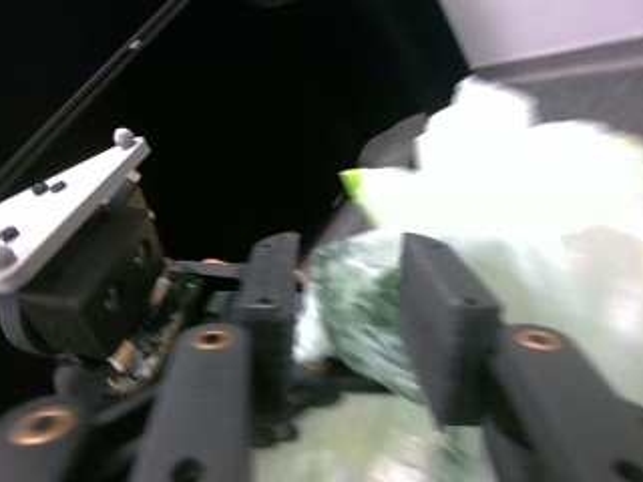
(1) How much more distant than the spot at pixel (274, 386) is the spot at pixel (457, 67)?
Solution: Approximately 1.46 m.
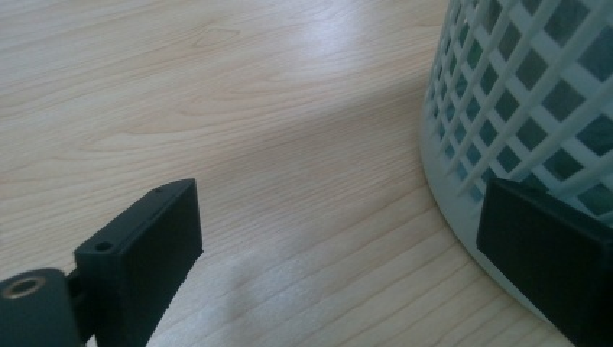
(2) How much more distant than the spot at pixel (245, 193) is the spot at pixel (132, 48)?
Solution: Approximately 0.05 m.
